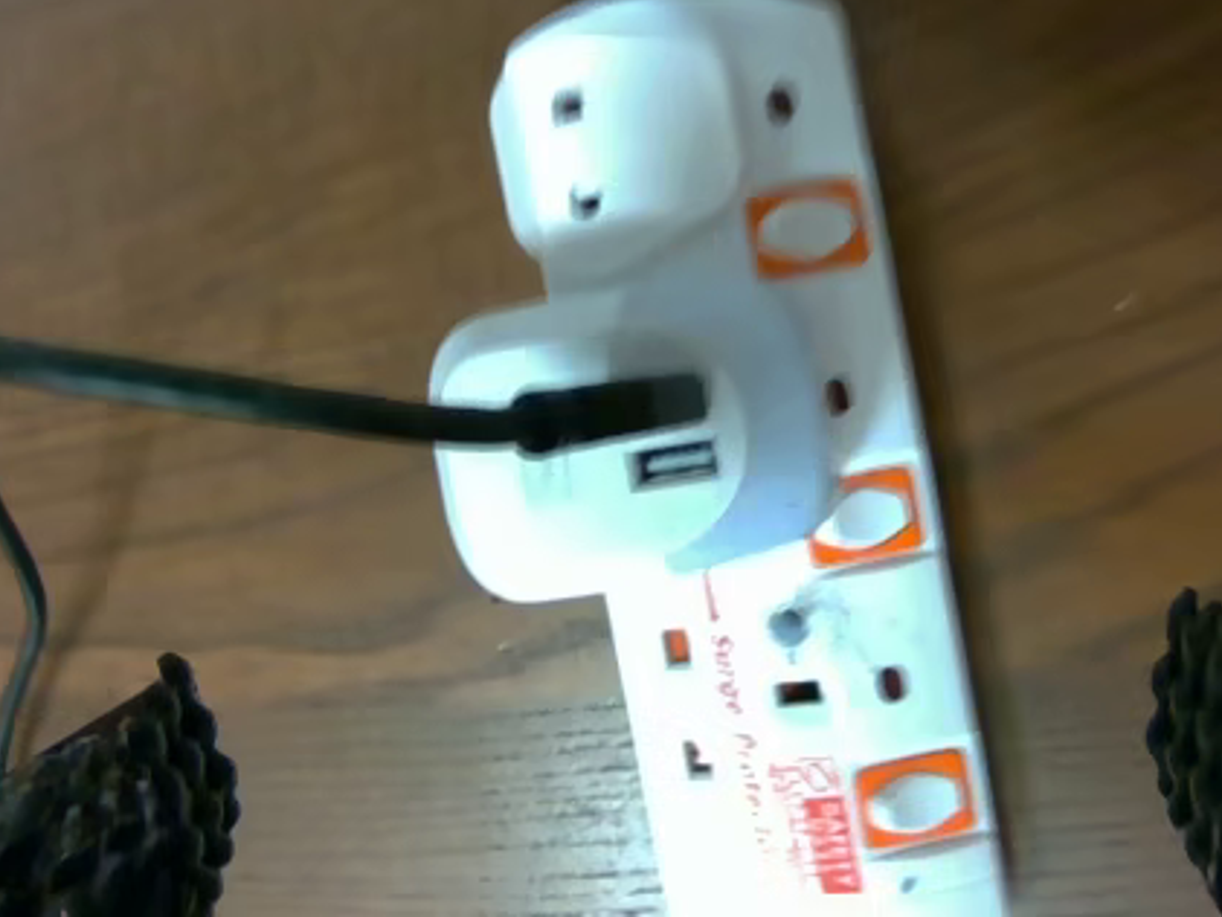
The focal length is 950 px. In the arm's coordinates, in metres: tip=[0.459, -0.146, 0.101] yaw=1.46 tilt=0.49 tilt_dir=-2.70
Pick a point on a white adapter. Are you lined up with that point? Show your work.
White adapter: pixel (744, 523)
Going straight down, the gripper lands at: (779, 573)
Gap right in the picture ~ -0.001 m
Gap up in the picture ~ 0.014 m
Picture right, in the arm's axes = (cos(yaw), sin(yaw)) = (cos(1.46), sin(1.46)) = (0.111, 0.994)
Picture up, in the arm's axes = (-sin(yaw), cos(yaw)) = (-0.994, 0.111)
Move = gap right * picture right + gap up * picture up = -0.001 * (0.111, 0.994) + 0.014 * (-0.994, 0.111) = (-0.014, 0.001) m
New position = tip + move = (0.459, -0.146) + (-0.014, 0.001) = (0.445, -0.145) m
Distance to move = sqrt((-0.014)**2 + 0.001**2) = 0.014 m
Lined up (within 0.02 m)? 0.014 < 0.02, so yes
